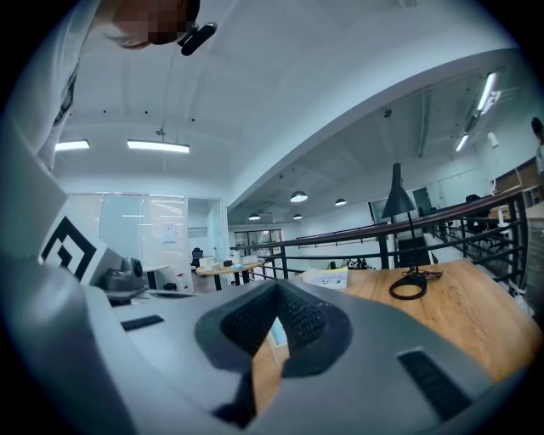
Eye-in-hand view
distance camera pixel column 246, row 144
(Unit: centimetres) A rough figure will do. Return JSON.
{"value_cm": 263}
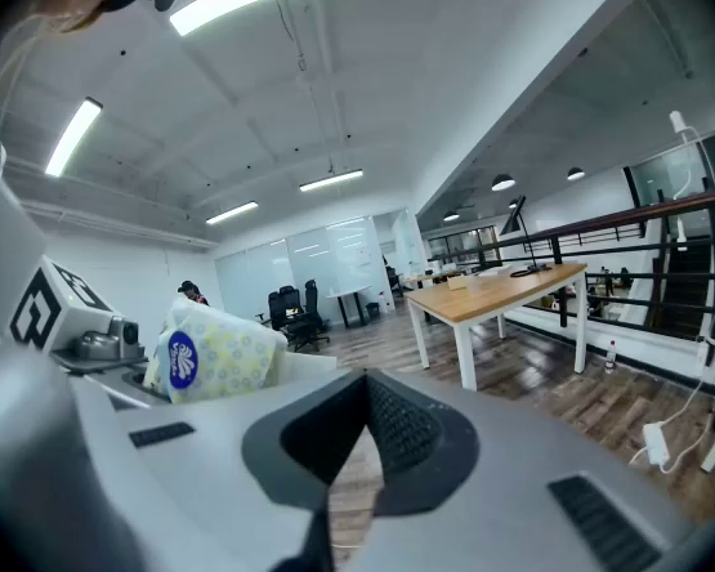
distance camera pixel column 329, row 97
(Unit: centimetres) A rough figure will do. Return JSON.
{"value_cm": 220}
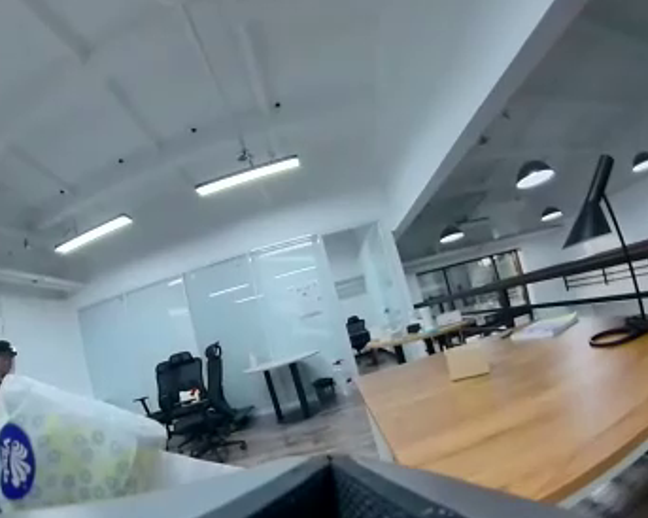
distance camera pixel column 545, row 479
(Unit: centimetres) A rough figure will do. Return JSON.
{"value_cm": 23}
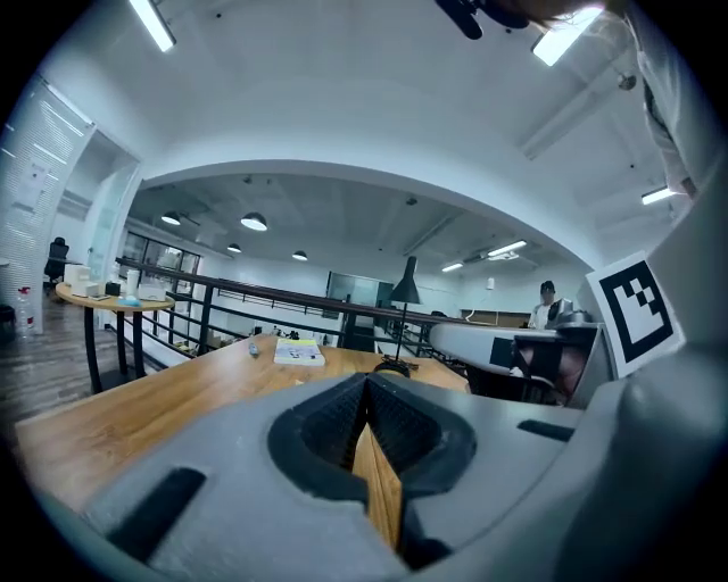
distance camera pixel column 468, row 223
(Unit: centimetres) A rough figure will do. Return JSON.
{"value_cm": 380}
